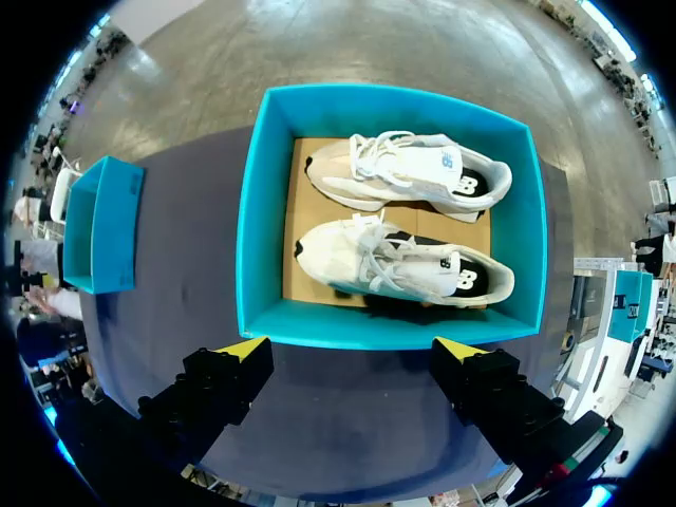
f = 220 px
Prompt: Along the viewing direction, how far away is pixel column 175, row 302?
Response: 34.2 cm

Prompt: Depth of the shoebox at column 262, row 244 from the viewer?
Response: 25.2 cm

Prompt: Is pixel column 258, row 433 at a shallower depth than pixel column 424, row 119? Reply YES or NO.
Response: NO

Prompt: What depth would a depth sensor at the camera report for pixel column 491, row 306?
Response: 32.4 cm

